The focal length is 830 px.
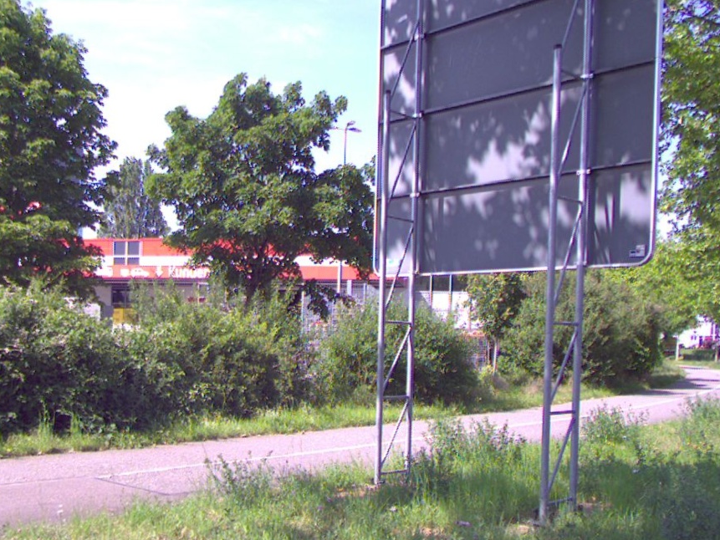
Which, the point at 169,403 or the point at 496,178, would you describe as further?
the point at 169,403

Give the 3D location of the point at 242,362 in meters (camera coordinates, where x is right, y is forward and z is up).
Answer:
(-2.09, 14.76, -1.59)

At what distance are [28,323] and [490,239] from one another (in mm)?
7082

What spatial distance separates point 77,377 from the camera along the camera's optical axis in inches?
451

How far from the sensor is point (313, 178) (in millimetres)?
23204

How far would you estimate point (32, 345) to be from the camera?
36.7 ft

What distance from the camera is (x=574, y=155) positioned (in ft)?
25.9

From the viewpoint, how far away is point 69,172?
20.5 m

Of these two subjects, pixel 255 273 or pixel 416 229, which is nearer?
pixel 416 229

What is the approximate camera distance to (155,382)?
12.9m

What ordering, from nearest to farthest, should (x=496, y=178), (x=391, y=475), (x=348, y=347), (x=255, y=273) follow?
1. (x=391, y=475)
2. (x=496, y=178)
3. (x=348, y=347)
4. (x=255, y=273)

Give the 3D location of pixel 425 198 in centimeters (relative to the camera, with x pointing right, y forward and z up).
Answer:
(63, 886, 69)

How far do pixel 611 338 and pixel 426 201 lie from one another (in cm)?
2261

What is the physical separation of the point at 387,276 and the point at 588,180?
195 centimetres

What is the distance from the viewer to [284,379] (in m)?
15.4

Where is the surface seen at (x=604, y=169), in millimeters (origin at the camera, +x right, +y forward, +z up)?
(2016, 7709, 804)

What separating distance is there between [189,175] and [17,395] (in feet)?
38.6

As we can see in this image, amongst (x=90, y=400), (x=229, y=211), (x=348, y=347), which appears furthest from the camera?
(x=229, y=211)

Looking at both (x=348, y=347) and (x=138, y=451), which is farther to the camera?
(x=348, y=347)

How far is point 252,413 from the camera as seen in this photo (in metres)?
14.6

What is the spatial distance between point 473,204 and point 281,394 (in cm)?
738

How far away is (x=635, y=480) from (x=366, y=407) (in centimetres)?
848

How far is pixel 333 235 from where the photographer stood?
22902mm
